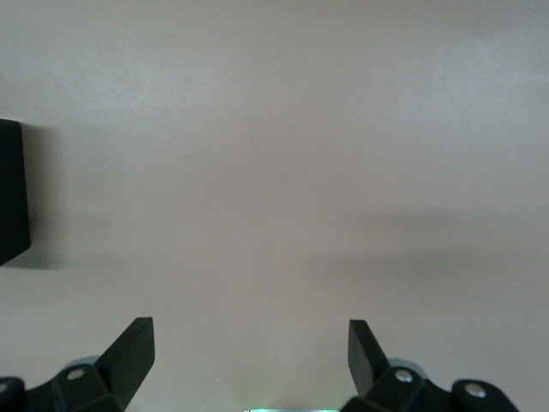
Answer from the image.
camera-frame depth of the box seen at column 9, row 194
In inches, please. 20.0 inches
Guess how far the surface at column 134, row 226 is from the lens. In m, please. 0.570 meters
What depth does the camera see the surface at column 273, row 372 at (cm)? 63.5 centimeters
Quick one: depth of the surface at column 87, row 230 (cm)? 57.1 centimeters
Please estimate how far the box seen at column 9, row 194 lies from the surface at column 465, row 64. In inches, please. 29.3 inches
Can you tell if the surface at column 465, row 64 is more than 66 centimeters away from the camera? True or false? false
